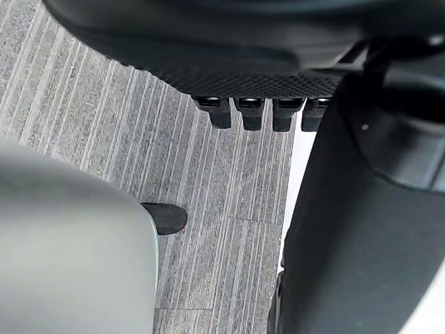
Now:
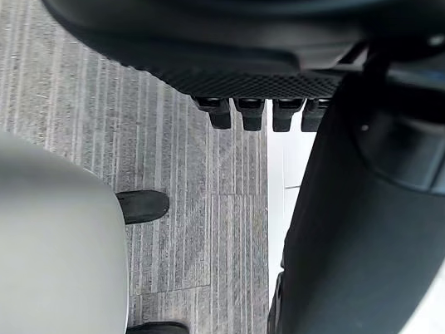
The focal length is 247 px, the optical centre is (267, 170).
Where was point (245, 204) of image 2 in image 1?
[259, 232]
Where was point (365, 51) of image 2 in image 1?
on the gripper
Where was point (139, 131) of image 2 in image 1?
[171, 147]
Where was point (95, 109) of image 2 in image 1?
[135, 122]
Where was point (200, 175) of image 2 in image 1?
[220, 196]
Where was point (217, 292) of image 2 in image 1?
[217, 318]
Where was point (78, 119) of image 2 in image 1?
[119, 129]
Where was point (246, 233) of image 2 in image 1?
[256, 262]
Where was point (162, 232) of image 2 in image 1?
[175, 247]
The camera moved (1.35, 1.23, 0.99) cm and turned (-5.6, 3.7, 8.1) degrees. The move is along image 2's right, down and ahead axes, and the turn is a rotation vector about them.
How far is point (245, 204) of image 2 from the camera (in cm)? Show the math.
In image 1: (259, 232)
Lens distortion: small
Corrected for the turn = (259, 232) rotated by (5.6, -3.7, -8.1) degrees = (250, 209)
Disparity in x = 250 - 245 = 5 px, too small to triangulate
Estimated depth ≈ 65.0 cm
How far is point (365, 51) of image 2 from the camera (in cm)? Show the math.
In image 1: it moves with the camera, so can't triangulate
Estimated depth ≈ 4.9 cm
